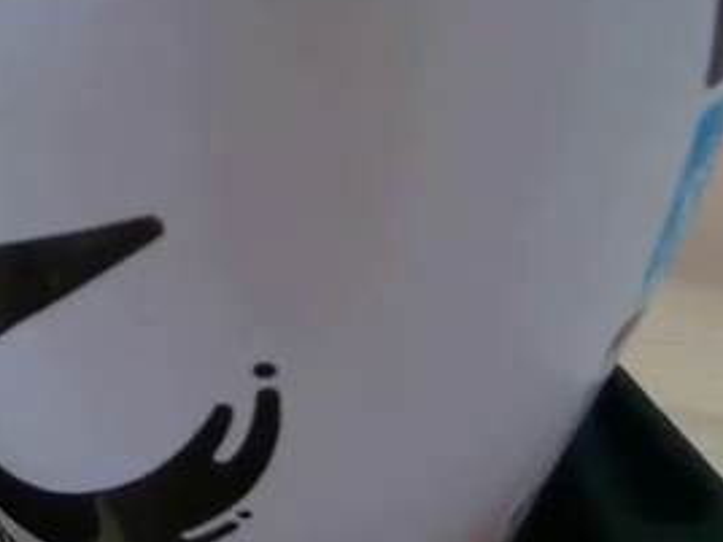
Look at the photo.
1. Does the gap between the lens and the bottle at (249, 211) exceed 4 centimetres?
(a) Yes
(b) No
a
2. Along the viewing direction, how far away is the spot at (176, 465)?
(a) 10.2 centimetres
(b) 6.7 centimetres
b
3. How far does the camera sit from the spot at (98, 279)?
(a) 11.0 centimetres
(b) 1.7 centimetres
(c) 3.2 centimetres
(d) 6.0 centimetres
d
